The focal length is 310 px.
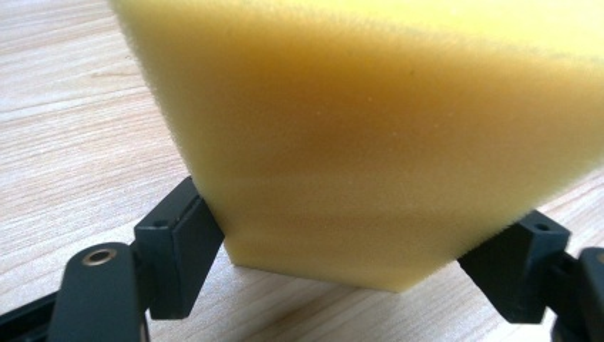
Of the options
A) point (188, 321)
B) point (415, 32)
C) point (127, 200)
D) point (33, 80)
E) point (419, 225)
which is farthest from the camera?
point (33, 80)

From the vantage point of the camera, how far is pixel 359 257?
8.1 cm

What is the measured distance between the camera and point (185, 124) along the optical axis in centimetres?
4.7

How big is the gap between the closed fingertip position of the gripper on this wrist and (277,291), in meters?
0.045

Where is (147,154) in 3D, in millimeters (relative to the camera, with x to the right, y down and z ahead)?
(-76, -8, 150)

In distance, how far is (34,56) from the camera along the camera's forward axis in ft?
0.592

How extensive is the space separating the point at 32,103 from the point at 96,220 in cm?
8.5

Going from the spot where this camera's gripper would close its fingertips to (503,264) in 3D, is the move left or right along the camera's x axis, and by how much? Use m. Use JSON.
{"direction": "right", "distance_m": 0.039}

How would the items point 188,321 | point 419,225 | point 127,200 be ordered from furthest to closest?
point 127,200, point 188,321, point 419,225

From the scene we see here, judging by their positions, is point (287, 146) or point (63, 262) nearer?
point (287, 146)

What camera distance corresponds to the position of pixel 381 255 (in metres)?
0.077

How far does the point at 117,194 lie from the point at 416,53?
0.474 ft

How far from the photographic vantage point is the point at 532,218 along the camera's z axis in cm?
7.1

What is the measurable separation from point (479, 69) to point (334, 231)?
0.151ft

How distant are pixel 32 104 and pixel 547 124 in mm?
215

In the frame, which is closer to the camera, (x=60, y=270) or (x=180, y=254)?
(x=180, y=254)

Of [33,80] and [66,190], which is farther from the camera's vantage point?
[33,80]

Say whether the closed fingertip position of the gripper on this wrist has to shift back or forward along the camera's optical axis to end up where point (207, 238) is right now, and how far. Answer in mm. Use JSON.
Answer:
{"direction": "back", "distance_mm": 37}

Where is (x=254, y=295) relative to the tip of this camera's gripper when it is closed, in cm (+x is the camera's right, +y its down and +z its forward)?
(-2.8, 4.1, 0.7)

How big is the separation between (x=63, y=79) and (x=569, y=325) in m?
0.234

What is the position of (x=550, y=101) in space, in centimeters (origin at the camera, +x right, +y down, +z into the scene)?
(2.8, -0.8, 3.4)

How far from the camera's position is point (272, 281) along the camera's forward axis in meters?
0.123

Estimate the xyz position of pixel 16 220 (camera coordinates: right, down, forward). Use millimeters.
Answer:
(-121, 21, 130)

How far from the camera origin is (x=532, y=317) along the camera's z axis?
0.072m

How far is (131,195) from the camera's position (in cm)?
13.9

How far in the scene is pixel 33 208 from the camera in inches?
5.22

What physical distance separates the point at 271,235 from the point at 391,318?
2.81 inches
